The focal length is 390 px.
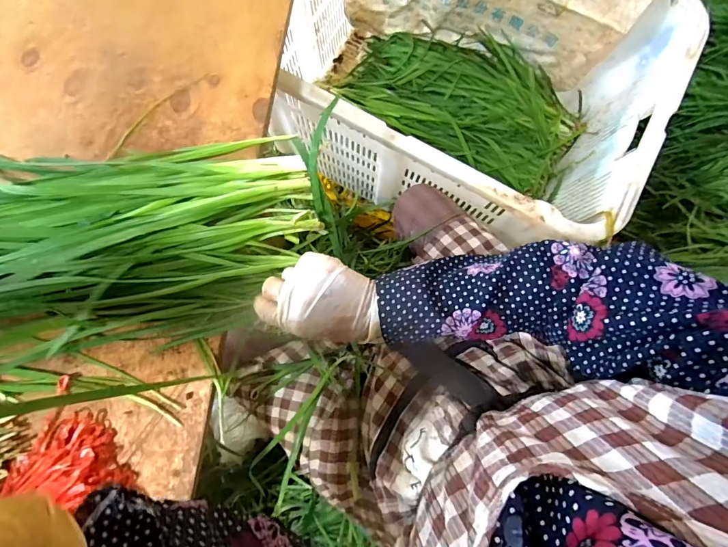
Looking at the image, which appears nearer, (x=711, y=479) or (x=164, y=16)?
(x=711, y=479)

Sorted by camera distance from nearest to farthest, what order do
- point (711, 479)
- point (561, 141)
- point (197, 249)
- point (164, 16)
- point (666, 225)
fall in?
point (711, 479) → point (197, 249) → point (164, 16) → point (561, 141) → point (666, 225)

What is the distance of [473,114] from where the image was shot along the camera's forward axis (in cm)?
84.2

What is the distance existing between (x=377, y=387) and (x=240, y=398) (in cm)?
19.9

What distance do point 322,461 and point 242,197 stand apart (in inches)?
13.12

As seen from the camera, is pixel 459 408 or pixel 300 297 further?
pixel 459 408

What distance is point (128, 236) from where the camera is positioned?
1.242 feet

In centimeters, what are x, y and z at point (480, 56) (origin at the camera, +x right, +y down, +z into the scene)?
(25.1, -46.8, 84.6)

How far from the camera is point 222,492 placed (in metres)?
0.869

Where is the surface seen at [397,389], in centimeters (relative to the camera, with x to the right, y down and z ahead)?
(4.0, 13.8, 46.7)

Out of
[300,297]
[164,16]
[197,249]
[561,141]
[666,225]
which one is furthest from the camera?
[666,225]

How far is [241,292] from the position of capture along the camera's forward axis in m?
0.411

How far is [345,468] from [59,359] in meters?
0.339

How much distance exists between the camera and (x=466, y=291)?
0.346m

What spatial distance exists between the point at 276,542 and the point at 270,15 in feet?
1.874

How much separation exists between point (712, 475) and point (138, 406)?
1.470ft

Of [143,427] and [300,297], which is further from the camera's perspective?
[143,427]

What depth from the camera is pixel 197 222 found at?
15.15 inches

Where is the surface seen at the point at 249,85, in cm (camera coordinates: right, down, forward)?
(-14.1, -23.1, 48.4)

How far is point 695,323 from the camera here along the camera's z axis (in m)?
0.236

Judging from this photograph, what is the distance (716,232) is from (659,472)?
973 mm

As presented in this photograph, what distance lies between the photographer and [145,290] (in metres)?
0.387

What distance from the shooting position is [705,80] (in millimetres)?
911
